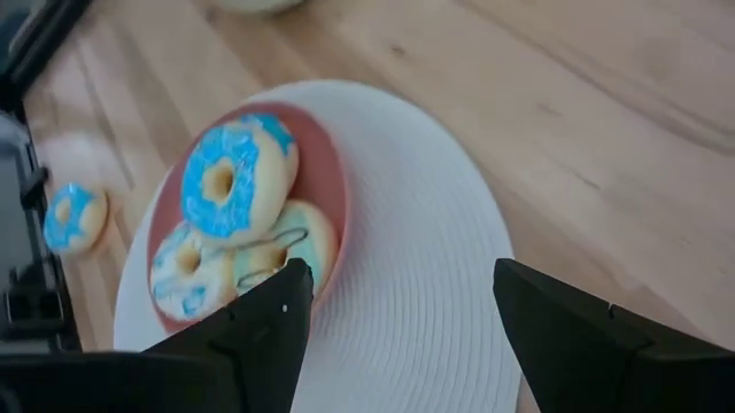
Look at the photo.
To move the light blue donut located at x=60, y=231 off the picture by the shortest route, should it be slid left or right?
Answer:
left
Which side of the light blue donut do I put my fingers on to slide it farther from the gripper, right or left, in the camera view?
Answer:
right
